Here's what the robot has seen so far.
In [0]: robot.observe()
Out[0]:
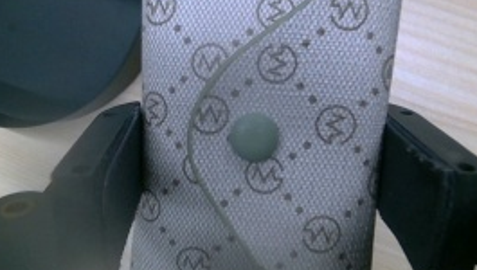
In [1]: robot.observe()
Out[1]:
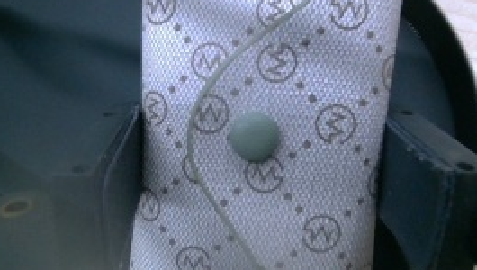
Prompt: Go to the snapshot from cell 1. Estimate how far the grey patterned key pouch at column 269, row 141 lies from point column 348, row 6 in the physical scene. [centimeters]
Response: 2.8 centimeters

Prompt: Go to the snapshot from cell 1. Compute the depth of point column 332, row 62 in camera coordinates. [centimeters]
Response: 7.2 centimeters

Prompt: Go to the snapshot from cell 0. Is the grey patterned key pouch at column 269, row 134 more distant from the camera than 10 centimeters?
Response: No

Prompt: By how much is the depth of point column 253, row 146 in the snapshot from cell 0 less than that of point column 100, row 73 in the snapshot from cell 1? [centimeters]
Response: 10.7 centimeters

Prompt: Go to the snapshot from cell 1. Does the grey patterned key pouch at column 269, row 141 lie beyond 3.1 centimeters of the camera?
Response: Yes

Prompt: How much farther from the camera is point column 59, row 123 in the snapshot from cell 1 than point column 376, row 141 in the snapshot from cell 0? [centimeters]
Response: 10.9 centimeters

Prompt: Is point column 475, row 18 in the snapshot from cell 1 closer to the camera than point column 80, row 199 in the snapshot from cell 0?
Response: No

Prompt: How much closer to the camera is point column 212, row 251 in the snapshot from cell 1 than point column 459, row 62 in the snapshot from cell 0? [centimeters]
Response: 12.0 centimeters

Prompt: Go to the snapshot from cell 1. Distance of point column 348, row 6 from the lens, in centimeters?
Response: 7.0 centimeters

